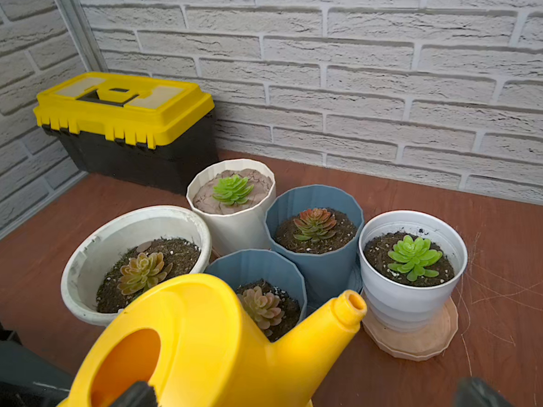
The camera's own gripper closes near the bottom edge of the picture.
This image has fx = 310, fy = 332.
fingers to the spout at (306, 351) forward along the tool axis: 6.5 cm
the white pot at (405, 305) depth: 37.2 cm
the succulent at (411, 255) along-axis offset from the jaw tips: 27.7 cm
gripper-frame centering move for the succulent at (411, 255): 12.9 cm to the right and 12.7 cm down
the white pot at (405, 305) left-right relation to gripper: right
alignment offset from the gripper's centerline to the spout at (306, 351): 0.2 cm to the left and 5.3 cm down
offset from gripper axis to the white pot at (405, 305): 11.3 cm to the right and 16.3 cm down
